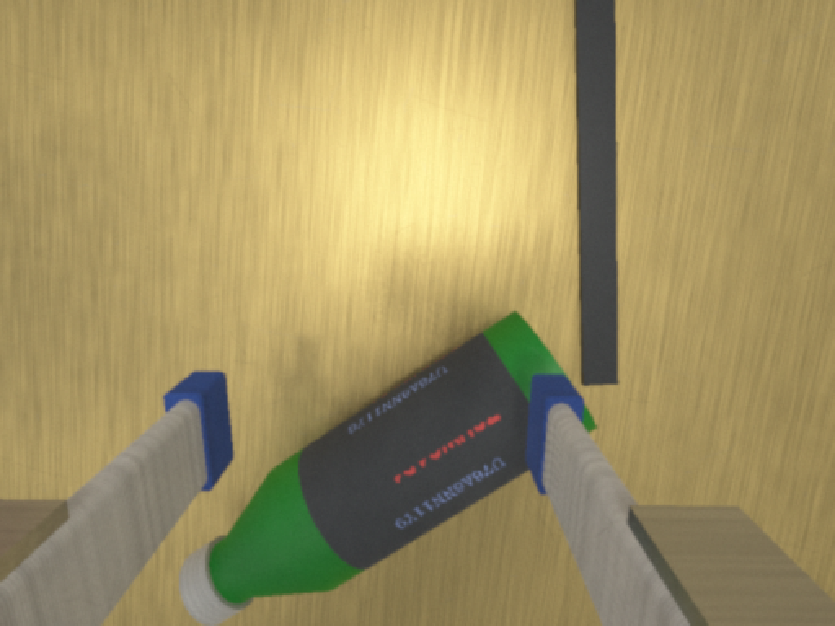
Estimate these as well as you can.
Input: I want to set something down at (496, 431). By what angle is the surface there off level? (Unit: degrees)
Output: 4
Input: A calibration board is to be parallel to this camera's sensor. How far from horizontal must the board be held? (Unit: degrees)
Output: 8
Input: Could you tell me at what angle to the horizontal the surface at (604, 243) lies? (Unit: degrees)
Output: 0
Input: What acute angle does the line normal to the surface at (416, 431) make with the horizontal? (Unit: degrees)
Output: 55
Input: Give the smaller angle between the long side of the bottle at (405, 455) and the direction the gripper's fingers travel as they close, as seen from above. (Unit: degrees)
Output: 34
